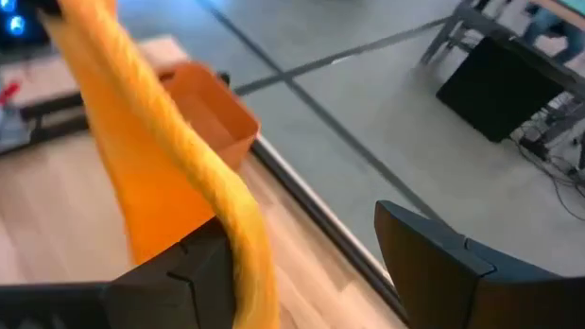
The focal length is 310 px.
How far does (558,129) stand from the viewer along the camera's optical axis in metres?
2.401

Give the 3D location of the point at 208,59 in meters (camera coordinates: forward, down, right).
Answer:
(2.035, -0.702, -0.560)

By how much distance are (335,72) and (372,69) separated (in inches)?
15.00

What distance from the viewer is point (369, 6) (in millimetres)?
3264

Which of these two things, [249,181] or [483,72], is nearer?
[249,181]

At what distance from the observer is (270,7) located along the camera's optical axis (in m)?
2.685

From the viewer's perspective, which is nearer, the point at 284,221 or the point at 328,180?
the point at 284,221

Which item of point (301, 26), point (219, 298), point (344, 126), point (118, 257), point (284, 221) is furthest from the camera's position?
point (301, 26)

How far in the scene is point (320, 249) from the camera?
19.53 inches

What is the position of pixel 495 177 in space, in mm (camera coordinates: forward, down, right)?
(2136, 89, 1414)

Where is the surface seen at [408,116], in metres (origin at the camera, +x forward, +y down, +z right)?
(2.262, -0.351, 0.854)

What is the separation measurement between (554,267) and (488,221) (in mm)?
434

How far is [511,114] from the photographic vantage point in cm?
219.4

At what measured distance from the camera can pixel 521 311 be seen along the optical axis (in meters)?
0.051

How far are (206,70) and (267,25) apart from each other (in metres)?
2.168

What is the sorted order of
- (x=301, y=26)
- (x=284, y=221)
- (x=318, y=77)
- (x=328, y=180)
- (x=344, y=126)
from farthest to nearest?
(x=301, y=26) → (x=318, y=77) → (x=344, y=126) → (x=328, y=180) → (x=284, y=221)

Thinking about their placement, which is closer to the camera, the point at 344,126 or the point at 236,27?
the point at 344,126

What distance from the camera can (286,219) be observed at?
51.0 centimetres

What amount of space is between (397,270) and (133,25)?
8.005ft

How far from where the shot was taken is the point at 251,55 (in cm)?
219.5

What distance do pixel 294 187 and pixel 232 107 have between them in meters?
0.177

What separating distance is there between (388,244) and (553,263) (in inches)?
92.85

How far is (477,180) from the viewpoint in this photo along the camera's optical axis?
6.759ft
